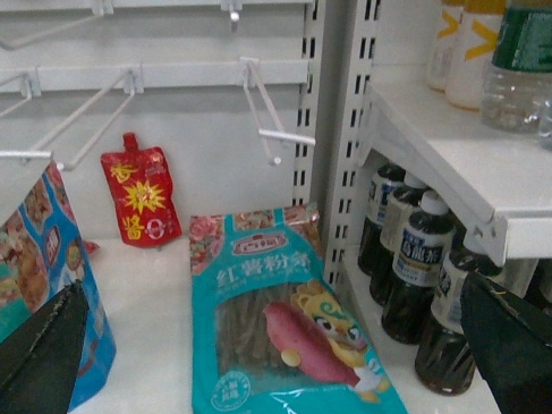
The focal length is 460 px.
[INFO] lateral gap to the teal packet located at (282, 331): right: 5.1 cm
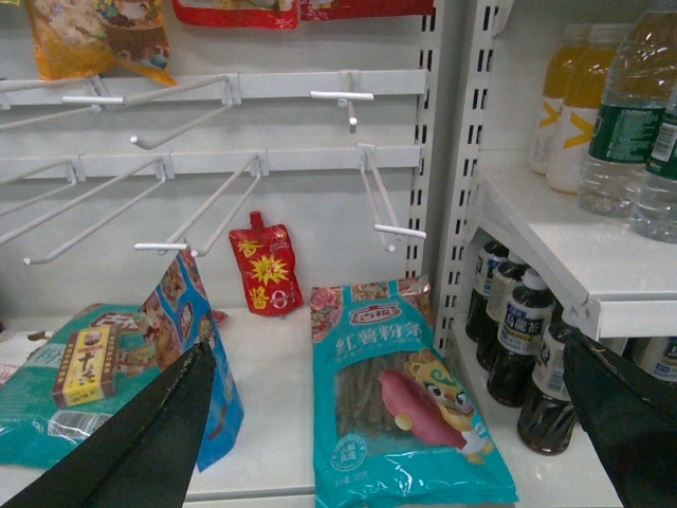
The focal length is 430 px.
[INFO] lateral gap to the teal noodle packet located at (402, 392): right: 5.9 cm
